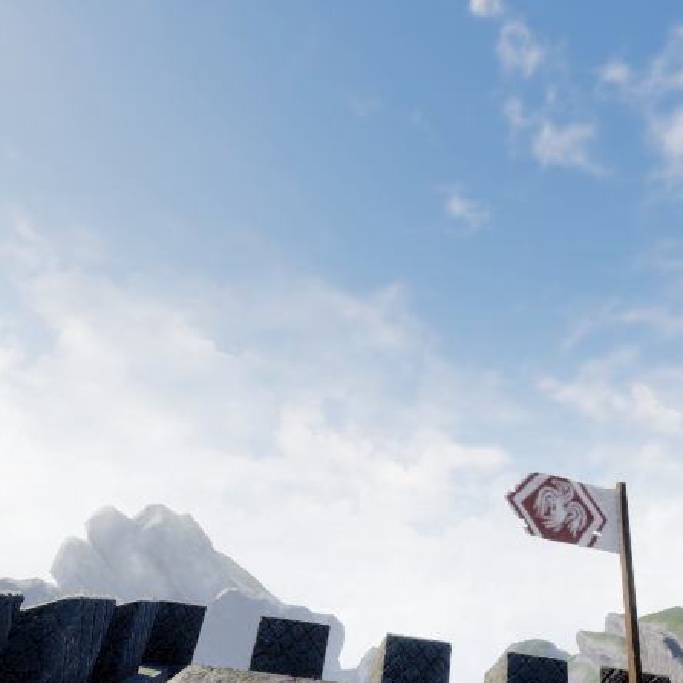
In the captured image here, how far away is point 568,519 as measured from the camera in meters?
10.1

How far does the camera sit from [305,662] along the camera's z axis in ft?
29.6

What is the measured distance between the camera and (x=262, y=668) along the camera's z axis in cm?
891

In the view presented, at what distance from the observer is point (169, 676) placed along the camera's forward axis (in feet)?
27.9

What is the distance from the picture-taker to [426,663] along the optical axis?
9167mm

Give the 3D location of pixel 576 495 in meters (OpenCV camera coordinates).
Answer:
(5.37, 3.63, 10.36)

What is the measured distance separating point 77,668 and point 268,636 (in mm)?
5019

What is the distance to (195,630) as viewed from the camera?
30.8 feet

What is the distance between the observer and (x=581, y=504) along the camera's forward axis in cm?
1027

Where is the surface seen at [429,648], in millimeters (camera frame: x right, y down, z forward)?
(1810, 6261, 9304)

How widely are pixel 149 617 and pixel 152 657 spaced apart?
1.94 meters

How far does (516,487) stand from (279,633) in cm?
562

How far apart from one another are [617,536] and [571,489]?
4.62 feet

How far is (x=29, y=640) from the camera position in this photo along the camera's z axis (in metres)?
4.42

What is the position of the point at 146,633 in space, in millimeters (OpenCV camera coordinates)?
(-2854, 4478, 7469)

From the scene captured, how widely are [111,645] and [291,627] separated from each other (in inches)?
148

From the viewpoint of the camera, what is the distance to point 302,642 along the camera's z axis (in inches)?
361

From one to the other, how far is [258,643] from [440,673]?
358 cm
